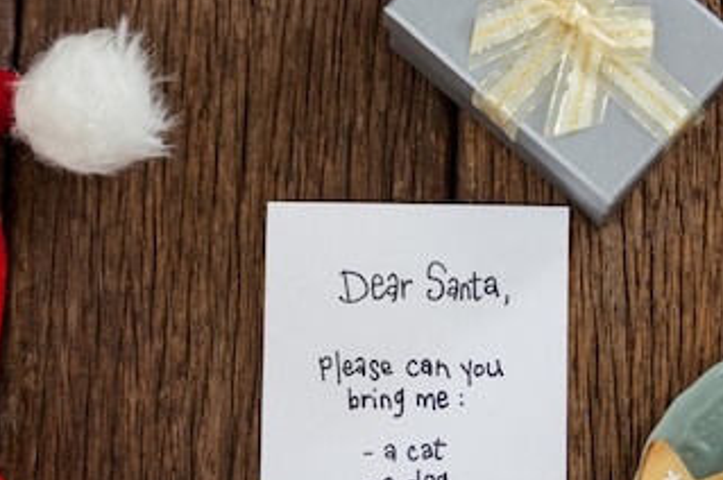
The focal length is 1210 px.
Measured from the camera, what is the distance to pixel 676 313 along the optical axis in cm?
77

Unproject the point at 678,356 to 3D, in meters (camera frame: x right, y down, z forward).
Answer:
(0.20, 0.07, 0.77)

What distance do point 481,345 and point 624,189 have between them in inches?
5.2

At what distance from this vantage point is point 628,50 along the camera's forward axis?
0.73 m

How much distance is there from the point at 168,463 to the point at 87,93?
0.76ft

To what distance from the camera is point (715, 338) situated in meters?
0.77

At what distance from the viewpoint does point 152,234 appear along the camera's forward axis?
0.77 meters

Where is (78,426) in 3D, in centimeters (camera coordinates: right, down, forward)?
(-18, 12, 75)

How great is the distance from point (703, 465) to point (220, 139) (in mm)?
363

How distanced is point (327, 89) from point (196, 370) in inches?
7.8

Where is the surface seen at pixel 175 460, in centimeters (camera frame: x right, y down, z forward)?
(-12, 14, 75)

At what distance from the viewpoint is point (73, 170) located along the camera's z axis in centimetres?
76

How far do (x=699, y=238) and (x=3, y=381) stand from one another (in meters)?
0.45

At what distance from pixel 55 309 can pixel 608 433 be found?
0.36 m

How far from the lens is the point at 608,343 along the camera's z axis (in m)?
0.77

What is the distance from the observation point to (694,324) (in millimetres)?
770

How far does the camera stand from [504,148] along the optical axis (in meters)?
0.78

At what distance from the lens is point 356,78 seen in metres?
0.79
